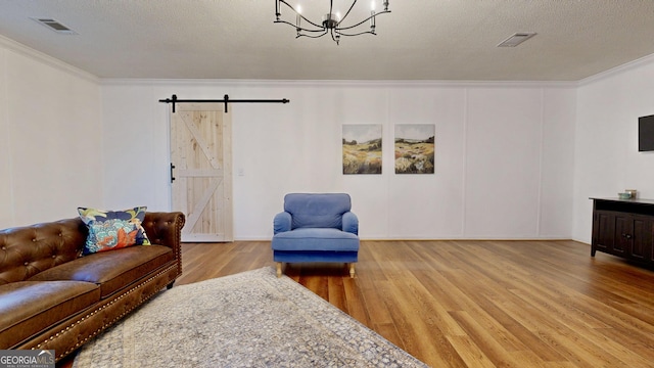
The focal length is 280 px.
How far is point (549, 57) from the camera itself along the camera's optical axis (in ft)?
12.5

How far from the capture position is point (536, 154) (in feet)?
16.0

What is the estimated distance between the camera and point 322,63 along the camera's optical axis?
4031 millimetres

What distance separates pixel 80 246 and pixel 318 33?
10.2ft

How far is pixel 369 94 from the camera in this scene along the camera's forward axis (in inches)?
192

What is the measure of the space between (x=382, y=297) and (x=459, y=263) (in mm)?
1584

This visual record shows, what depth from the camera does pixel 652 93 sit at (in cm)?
373

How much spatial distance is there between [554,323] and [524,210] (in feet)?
10.7

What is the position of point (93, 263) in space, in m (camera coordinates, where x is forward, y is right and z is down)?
(2.11, -1.75, 0.60)

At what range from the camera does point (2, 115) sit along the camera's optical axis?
330 cm

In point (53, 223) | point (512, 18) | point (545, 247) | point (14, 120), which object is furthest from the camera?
point (545, 247)

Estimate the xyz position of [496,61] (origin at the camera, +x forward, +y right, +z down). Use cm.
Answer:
(396, 239, -173)

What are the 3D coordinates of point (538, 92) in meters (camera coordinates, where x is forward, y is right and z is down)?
(4.85, 3.65, -1.58)

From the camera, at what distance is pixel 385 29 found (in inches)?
119

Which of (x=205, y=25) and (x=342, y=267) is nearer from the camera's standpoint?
(x=205, y=25)

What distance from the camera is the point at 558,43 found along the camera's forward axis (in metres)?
3.35

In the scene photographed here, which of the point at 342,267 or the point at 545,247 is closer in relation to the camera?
the point at 342,267

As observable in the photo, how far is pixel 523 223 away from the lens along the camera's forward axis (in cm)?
491

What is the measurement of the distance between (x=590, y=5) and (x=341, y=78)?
3.03 metres

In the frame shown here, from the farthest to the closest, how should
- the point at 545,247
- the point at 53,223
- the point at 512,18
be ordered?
the point at 545,247 > the point at 512,18 > the point at 53,223

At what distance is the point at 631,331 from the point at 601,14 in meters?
2.83

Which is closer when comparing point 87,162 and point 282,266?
point 282,266

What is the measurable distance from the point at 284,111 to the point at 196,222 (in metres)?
2.44
